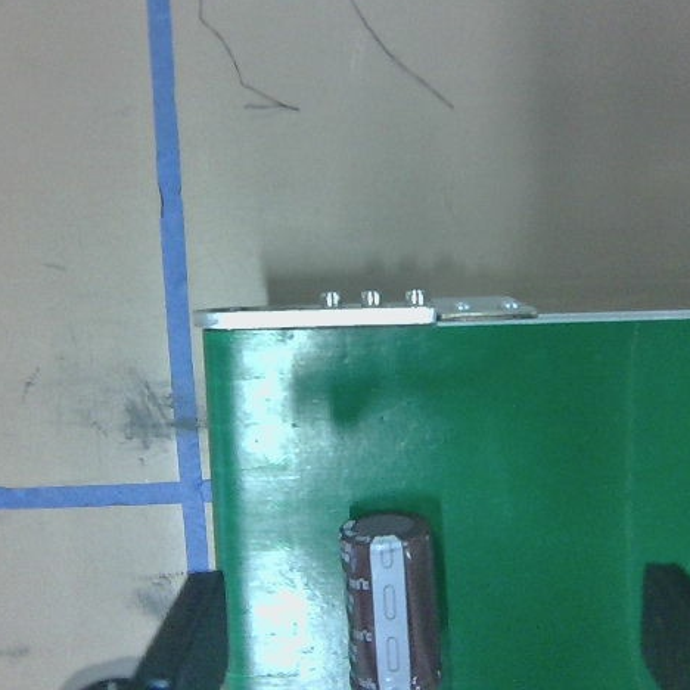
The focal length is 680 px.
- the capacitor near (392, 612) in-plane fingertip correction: left 0.007 metres, then down 0.043 metres
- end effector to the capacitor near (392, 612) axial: 0.067 metres
